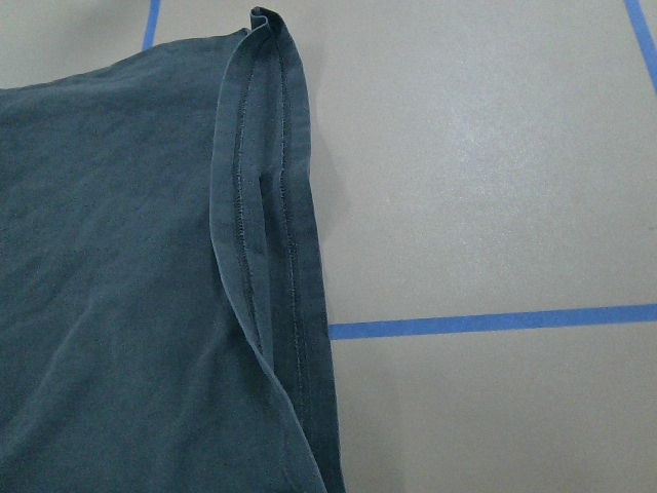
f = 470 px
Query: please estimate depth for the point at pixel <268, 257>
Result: 322 mm
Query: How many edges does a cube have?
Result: Twelve edges
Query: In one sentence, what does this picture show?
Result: A dark cloth with a folded, stitched edge rests on a light surface marked with blue lines.
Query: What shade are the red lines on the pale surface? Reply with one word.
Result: Blue
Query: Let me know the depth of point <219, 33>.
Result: 423 mm
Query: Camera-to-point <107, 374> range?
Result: 307 mm
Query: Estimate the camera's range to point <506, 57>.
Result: 358 mm
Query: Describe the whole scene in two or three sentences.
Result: A dark blue-grey piece of fabric lies on a pale, smooth surface, filling much of the left side of the view. Its right edge is folded over, showing lines of stitching. Strips of blue tape or painted lines mark the surface around it.
